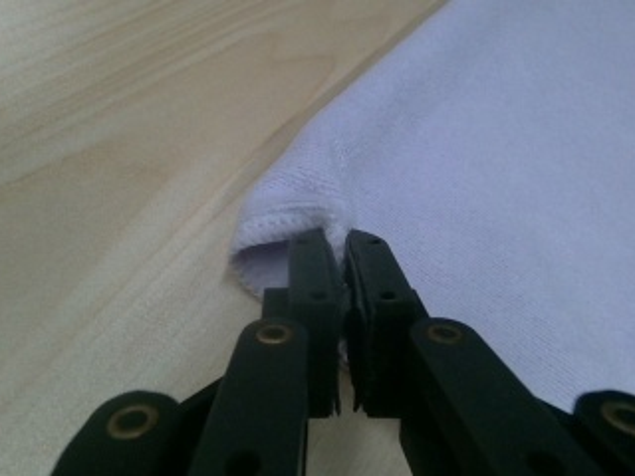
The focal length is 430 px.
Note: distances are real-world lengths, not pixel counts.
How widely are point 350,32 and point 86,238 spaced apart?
0.463 ft

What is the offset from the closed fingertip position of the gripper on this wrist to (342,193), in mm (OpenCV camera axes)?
(3, -20, 7)

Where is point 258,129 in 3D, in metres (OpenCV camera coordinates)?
(-0.020, -0.037, 0.148)

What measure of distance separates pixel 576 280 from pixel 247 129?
0.436 feet

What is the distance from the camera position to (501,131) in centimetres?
19.0

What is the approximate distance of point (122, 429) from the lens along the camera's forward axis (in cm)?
5.5

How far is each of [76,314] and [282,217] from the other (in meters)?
0.06

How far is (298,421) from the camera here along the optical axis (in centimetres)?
5.4

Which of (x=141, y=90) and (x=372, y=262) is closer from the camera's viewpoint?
(x=372, y=262)

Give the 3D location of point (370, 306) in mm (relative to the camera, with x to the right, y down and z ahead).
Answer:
(9, 12, 77)

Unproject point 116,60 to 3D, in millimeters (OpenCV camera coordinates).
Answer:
(-67, -60, 140)

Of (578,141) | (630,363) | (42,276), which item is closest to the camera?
(42,276)

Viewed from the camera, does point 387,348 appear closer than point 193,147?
Yes

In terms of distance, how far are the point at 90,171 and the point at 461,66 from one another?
16.4cm

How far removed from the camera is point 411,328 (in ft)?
0.24

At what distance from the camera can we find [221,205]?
13.1 cm

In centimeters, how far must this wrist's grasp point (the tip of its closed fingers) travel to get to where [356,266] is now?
2.5

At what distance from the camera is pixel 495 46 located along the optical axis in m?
0.22

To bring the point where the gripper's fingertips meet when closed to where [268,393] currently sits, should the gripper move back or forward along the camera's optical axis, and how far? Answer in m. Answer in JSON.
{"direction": "back", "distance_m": 0.056}

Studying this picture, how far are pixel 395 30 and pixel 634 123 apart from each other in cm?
13.2

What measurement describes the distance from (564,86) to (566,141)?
39mm

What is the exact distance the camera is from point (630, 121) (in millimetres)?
226

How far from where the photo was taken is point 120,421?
0.06m

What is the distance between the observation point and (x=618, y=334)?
15.5cm

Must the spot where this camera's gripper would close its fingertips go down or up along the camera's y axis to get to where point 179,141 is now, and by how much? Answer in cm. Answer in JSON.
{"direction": "up", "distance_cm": 3.8}

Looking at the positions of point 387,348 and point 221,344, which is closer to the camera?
point 387,348

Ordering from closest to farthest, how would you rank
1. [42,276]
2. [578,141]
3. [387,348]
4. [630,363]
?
[387,348]
[42,276]
[630,363]
[578,141]
